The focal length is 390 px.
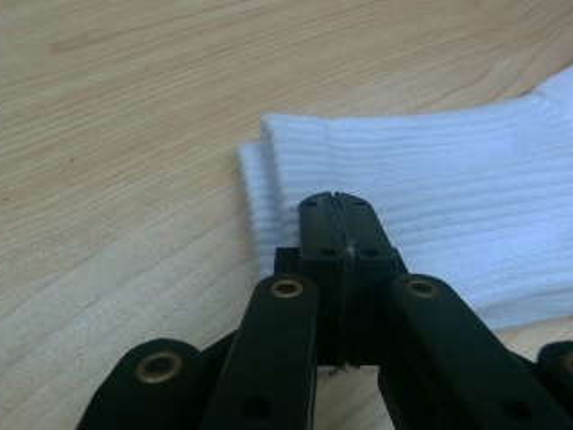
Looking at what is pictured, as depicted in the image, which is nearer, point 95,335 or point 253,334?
point 253,334

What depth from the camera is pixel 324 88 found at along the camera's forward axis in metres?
0.150

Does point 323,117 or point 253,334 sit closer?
point 253,334

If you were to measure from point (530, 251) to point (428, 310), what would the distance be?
5.3 cm

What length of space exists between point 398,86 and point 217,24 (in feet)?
0.267

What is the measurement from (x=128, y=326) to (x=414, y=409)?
0.081m

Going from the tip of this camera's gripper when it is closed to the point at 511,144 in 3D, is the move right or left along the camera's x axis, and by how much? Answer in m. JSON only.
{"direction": "right", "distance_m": 0.062}

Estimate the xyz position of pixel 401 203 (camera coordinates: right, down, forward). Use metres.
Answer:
(0.033, -0.003, 0.109)

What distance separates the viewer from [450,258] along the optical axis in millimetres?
99

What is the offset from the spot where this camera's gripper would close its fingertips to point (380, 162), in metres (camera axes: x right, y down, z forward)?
(0.017, -0.024, 0.005)

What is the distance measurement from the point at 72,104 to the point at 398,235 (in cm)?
12.8

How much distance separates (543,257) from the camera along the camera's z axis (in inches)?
3.90

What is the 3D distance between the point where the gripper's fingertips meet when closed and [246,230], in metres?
0.027

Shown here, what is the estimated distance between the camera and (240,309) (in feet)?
0.369

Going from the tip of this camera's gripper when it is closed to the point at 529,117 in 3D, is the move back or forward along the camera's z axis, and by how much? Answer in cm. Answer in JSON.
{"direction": "forward", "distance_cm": 2.7}

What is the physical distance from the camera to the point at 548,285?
0.314 ft

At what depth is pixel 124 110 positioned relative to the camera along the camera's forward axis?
0.146m

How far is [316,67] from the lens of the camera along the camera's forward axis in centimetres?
15.5

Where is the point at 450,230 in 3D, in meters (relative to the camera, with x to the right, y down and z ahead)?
(0.044, 0.004, 0.104)

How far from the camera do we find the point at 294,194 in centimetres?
10.8

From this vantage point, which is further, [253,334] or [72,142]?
[72,142]

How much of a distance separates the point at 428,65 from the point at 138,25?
0.123 meters

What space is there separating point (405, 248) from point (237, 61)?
0.339ft

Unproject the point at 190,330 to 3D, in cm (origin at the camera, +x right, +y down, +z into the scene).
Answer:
(-2.7, 3.3, 11.0)

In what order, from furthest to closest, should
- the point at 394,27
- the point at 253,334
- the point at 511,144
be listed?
the point at 394,27
the point at 511,144
the point at 253,334

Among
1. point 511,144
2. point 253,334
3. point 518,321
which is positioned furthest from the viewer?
point 511,144

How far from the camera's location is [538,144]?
0.124 m
